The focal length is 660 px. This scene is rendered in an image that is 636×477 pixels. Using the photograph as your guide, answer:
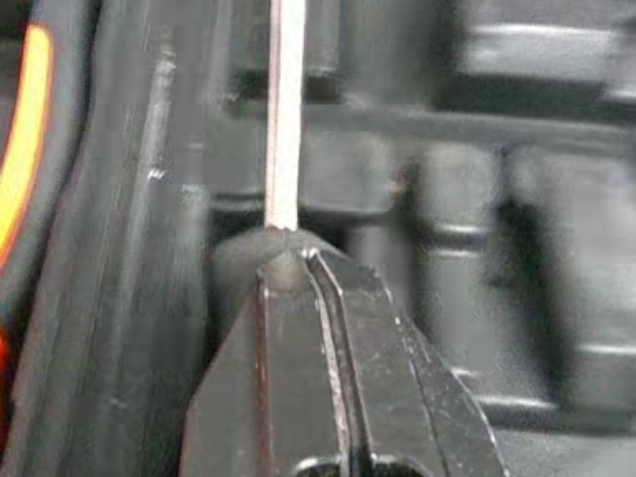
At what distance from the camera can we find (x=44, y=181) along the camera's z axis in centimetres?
10.9

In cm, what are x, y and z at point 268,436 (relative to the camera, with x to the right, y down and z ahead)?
(-0.5, 2.0, 6.6)

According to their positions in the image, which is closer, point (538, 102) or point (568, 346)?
point (568, 346)

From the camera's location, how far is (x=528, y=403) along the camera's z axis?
111 mm

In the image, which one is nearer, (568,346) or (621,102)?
(568,346)

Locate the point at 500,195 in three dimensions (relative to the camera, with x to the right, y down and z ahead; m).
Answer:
(0.034, -0.008, 0.125)

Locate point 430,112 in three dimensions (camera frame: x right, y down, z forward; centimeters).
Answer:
(2.4, -2.7, 14.5)

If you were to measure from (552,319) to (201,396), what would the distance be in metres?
0.063

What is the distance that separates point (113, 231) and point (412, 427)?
0.062 metres

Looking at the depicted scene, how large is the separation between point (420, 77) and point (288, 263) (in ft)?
0.184

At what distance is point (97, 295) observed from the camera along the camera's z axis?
10.0 cm

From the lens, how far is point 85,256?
0.103 metres

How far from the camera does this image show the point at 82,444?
0.089m

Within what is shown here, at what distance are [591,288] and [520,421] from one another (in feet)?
0.087

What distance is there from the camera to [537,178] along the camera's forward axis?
12.7 centimetres

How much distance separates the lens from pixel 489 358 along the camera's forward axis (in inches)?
4.40

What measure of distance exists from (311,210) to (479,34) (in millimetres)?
59

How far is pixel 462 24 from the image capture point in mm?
145

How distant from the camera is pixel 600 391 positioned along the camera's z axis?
0.364 ft

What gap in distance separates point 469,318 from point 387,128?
0.042m

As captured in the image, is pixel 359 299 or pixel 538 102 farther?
pixel 538 102
